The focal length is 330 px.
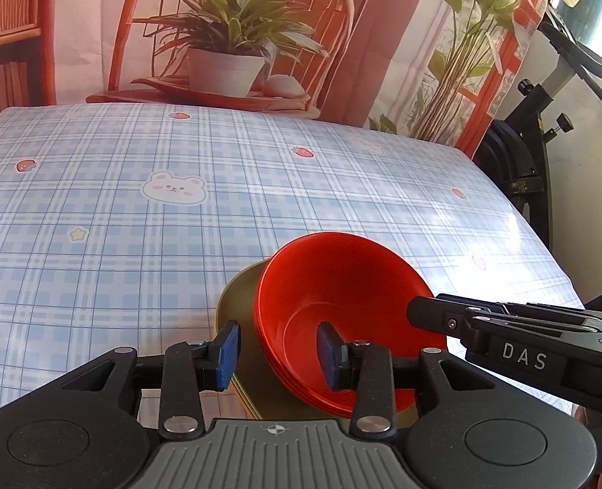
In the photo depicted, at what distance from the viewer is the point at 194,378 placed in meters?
0.074

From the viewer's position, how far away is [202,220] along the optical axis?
0.280m

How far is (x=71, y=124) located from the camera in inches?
12.77

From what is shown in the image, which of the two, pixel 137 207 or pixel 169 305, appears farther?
pixel 137 207

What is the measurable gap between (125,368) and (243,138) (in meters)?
0.364

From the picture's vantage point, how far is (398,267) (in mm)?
215

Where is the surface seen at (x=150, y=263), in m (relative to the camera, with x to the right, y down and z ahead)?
(-0.114, 0.015, 0.232)

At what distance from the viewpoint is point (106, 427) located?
0.050m

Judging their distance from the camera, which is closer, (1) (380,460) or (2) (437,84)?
(1) (380,460)

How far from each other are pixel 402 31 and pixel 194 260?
571 mm

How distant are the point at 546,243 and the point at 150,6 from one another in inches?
39.75

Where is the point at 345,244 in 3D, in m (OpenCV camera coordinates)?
(0.029, 0.000, 0.214)

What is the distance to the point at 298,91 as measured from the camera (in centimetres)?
57.4

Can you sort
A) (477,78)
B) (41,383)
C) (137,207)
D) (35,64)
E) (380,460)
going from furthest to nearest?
(477,78) → (35,64) → (137,207) → (41,383) → (380,460)

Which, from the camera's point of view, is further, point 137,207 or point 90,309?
point 137,207

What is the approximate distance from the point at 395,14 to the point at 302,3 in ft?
0.585

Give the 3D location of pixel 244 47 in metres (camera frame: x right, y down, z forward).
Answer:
(-0.089, -0.332, 0.474)

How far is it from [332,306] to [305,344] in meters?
0.036

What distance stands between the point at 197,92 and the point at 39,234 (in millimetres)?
401

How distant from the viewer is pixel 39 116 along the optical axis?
0.323m

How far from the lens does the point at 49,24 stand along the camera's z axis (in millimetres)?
309

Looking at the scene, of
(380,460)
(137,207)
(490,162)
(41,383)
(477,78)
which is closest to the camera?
(380,460)

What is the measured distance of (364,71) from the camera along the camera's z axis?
1.872 feet
